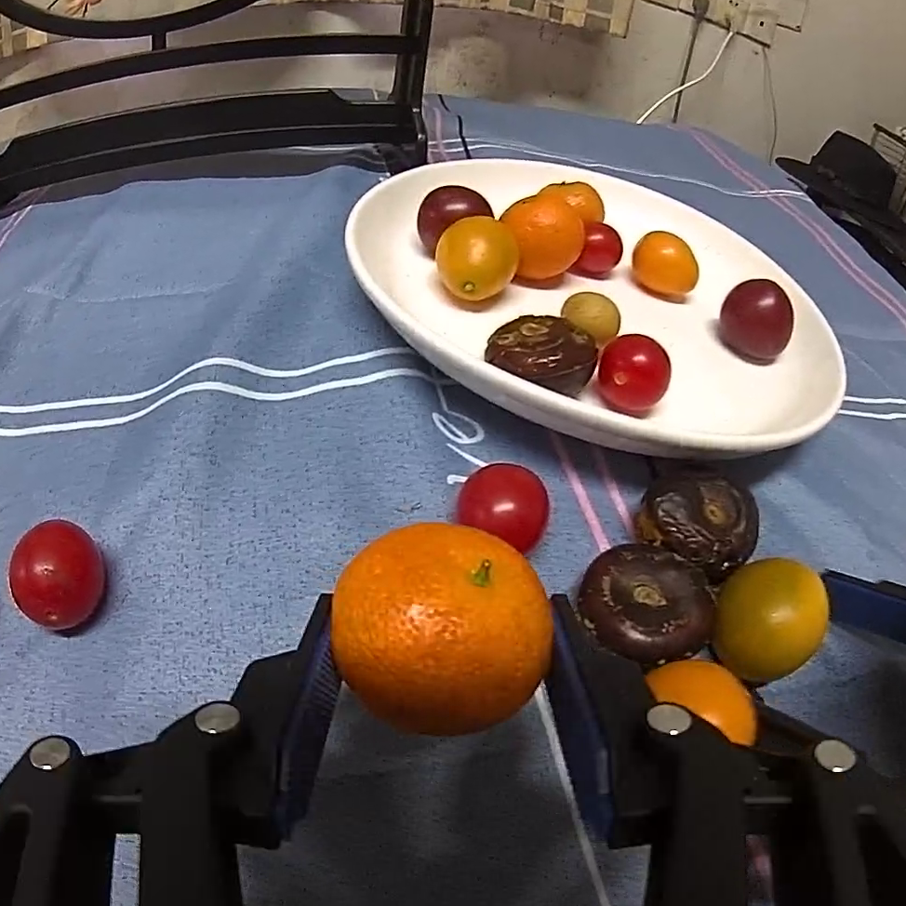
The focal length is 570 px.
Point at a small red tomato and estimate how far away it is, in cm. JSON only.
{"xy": [503, 498], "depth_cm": 16.3}
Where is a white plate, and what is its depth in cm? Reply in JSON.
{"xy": [726, 406], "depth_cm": 23.6}
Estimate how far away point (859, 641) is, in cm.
16.4
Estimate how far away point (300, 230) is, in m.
0.297
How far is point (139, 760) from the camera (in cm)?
7.2
